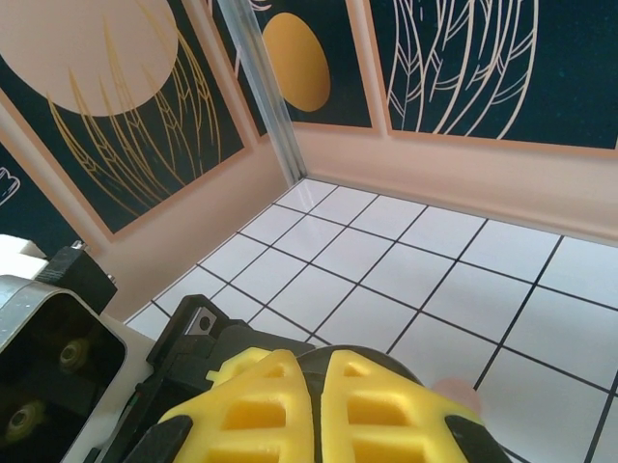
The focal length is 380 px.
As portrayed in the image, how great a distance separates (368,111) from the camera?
65.6 cm

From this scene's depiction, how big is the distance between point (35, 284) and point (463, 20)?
527 millimetres

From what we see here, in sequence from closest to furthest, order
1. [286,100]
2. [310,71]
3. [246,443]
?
[246,443] < [310,71] < [286,100]

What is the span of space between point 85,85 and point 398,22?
470 mm

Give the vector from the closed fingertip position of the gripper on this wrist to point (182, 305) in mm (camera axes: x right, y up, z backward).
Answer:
(-57, 4, -72)

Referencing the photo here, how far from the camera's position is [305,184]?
0.82 m

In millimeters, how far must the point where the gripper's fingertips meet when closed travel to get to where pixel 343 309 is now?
435

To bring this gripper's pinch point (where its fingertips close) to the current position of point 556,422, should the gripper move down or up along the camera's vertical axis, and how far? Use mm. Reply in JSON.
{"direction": "down", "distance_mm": 135}

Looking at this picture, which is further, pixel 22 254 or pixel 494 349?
pixel 494 349

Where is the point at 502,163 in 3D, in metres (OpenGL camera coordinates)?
(0.277, 0.103, -0.542)

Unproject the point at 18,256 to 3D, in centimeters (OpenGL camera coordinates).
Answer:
(-9.3, -0.7, -12.2)

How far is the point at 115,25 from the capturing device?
581 millimetres

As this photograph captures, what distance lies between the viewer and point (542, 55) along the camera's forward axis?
42.9 cm

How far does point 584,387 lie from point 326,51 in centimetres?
58.0

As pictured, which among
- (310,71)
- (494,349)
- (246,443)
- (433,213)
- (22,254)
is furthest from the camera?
(310,71)

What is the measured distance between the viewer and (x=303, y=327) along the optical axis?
516 mm

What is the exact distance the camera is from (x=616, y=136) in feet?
1.41

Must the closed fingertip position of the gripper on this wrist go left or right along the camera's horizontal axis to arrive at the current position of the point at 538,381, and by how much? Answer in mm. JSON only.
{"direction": "right", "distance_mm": 225}

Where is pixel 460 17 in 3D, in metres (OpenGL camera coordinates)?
(0.186, 0.267, -0.463)

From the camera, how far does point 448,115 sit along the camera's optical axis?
1.821 feet

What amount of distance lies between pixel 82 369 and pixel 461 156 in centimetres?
58.4

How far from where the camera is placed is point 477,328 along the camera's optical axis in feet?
1.44

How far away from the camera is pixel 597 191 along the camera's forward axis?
477mm

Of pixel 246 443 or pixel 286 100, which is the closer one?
pixel 246 443

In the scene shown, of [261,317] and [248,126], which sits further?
[248,126]

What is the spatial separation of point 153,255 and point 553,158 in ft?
2.17

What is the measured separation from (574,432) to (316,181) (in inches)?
23.80
